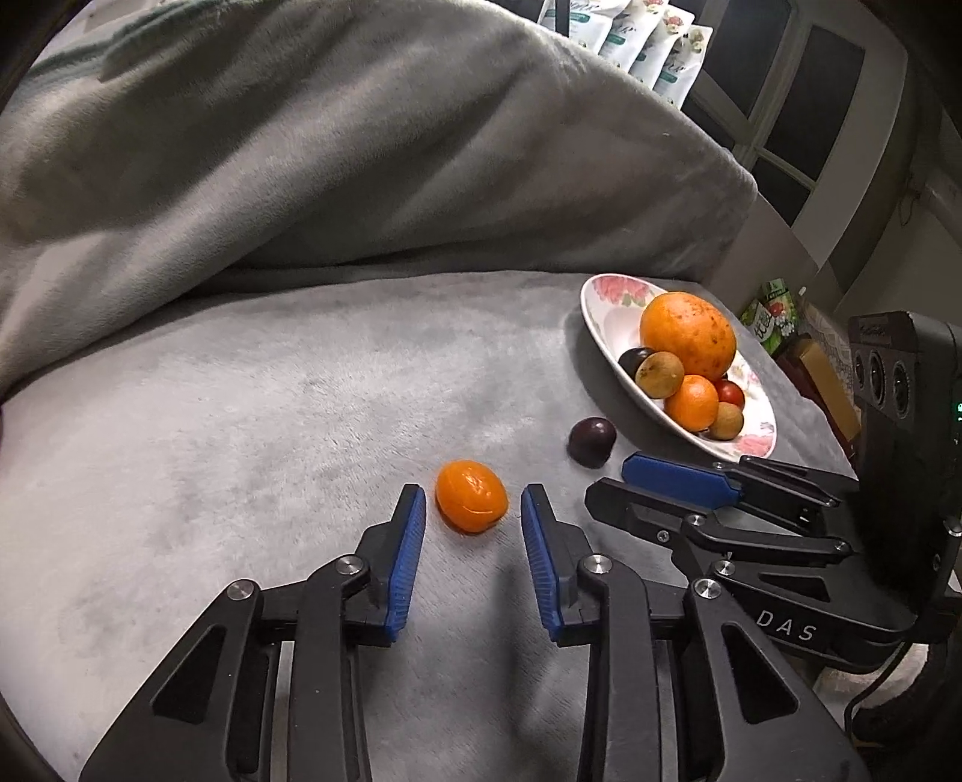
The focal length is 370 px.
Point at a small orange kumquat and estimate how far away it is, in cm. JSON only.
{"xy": [471, 495], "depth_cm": 12.8}
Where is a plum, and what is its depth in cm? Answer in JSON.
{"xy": [593, 440], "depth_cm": 16.6}
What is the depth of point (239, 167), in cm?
13.0
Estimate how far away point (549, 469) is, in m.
0.166
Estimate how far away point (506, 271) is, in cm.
27.7
